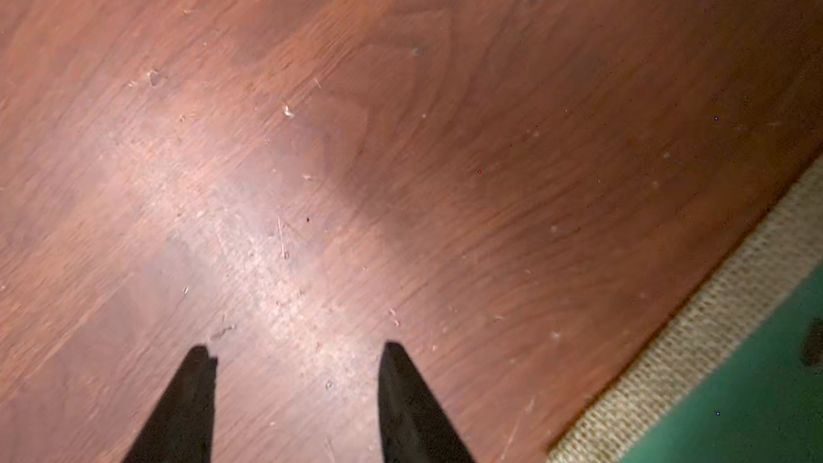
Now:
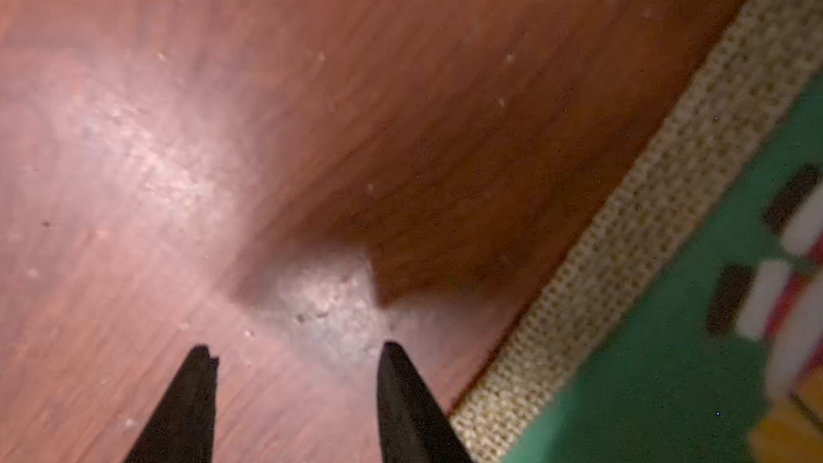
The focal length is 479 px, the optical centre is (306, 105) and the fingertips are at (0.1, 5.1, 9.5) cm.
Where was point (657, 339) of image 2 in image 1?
[760, 365]
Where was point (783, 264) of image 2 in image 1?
out of view
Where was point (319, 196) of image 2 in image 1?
[515, 229]
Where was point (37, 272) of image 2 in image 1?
[289, 256]
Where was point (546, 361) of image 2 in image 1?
[668, 377]
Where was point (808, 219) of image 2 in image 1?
out of view
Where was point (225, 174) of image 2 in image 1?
[451, 203]
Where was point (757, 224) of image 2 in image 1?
out of view
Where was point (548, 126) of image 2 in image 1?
[686, 205]
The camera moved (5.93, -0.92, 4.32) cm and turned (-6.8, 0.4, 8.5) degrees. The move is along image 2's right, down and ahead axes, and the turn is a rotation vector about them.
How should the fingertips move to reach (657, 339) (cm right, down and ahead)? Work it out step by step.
Match in image 1: (760, 365)
Lens distortion: small
With the camera's turn undone = (760, 365) rotated by (6.8, -0.4, -8.5) degrees = (760, 230)
Shift in y = 230 − 339 = -109 px
Pixels from centre = 230 − 105 = 125 px
Depth = (focal length × move down − pixels from centre × move ahead) ÷ shift = (479 × (-0.92) − 125 × 4.32) ÷ (-109) = (-440.68 − 540) ÷ (-109) = -980.68 ÷ (-109) = 9.0 cm
Right of the camera ≈ 6.6 cm
Down from the camera ≈ 4.1 cm
Offset = (right, down, depth) − fingertips = (6.6, 4.1, 9.0) − (0.1, 5.1, 9.5) = (6.5, -1.0, -0.5) cm
Between the fingers? no
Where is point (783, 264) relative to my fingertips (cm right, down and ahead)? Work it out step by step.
Match in image 1: out of view, so can't triangulate
Depth by eye ≈ 7.7 cm
Right of the camera ≈ 7.7 cm
Down from the camera ≈ 2.4 cm
Offset = (right, down, depth) − fingertips = (7.7, 2.4, 7.7) − (0.1, 5.1, 9.5) = (7.6, -2.7, -1.8) cm
Between the fingers? no
